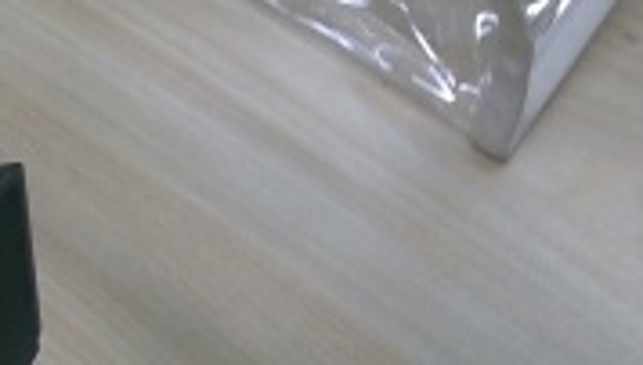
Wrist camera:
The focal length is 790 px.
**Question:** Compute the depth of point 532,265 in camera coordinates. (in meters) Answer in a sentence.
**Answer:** In camera coordinates, point 532,265 has a depth of 0.180 meters.

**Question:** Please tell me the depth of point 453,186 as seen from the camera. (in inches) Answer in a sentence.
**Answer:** The camera sees point 453,186 at a depth of 7.5 inches.

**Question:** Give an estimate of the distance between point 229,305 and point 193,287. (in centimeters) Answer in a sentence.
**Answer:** As the crow flies, point 229,305 to point 193,287 is 0.9 centimeters.

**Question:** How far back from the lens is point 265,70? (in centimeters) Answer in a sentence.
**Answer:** Looking through the camera, point 265,70 is about 21.0 centimeters away.

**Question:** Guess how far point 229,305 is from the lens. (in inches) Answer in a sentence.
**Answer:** In camera coordinates, point 229,305 has a depth of 6.9 inches.

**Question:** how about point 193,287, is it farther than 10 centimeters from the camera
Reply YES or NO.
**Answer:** YES

